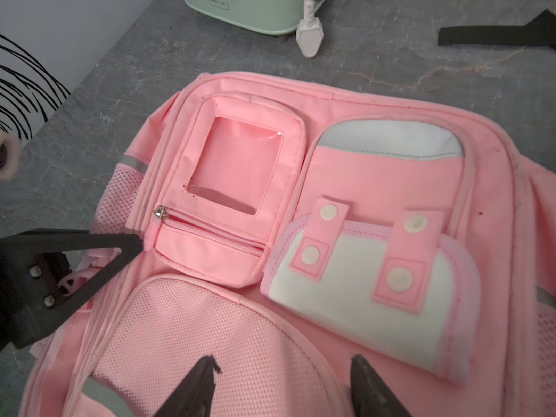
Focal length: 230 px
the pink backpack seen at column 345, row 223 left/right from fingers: right 4.5 centimetres
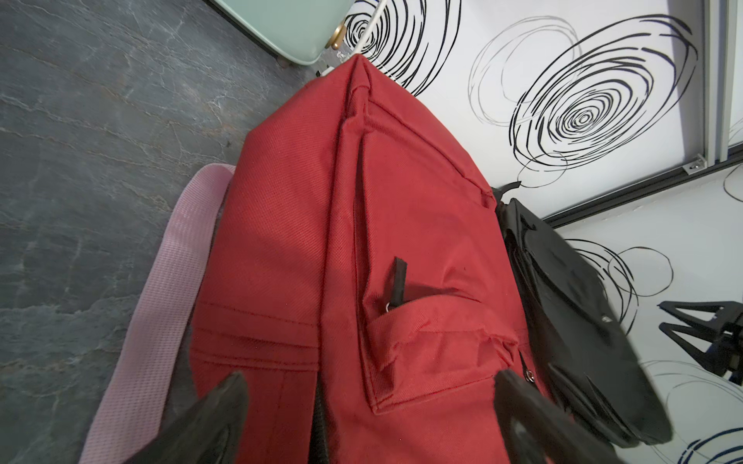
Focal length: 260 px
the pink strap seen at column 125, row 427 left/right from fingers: left 11.5 centimetres
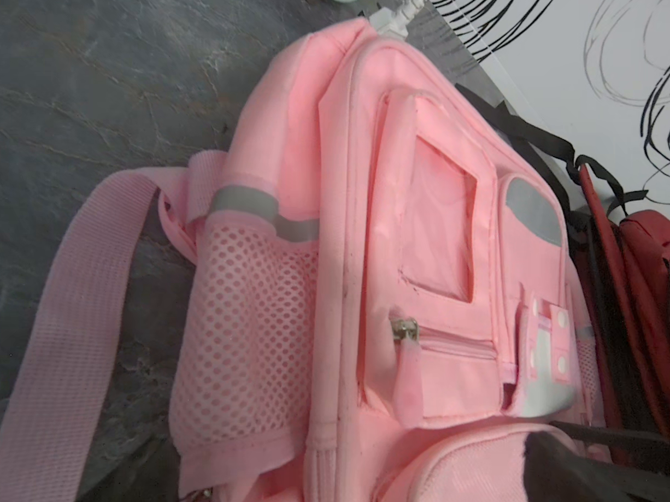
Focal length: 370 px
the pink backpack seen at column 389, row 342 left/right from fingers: right 1.7 centimetres
